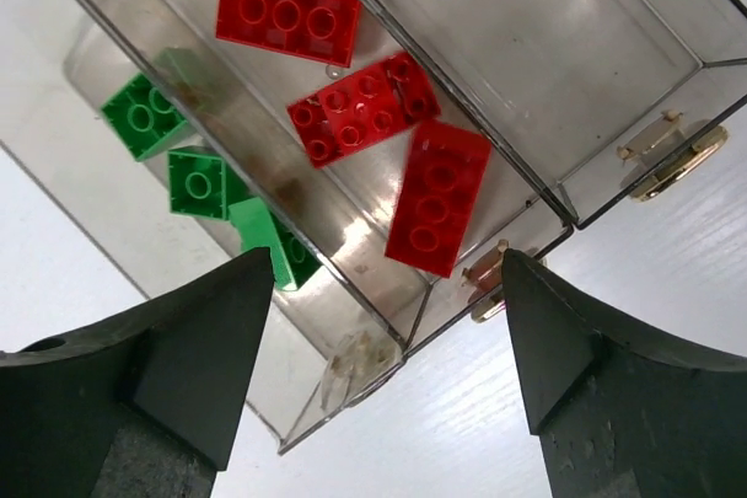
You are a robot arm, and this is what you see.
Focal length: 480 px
Input: gripper close to the dark green lego seen at (261, 230): should it move right or left to back off?
Output: right
Input: Relative to the gripper, is the red lego seen at (272, 11) positioned on the left or the right in this image?
Output: left
Input: Is the red lego seen at (272, 11) down or up from the dark green lego seen at (261, 230) as it appears in the image?
Output: up
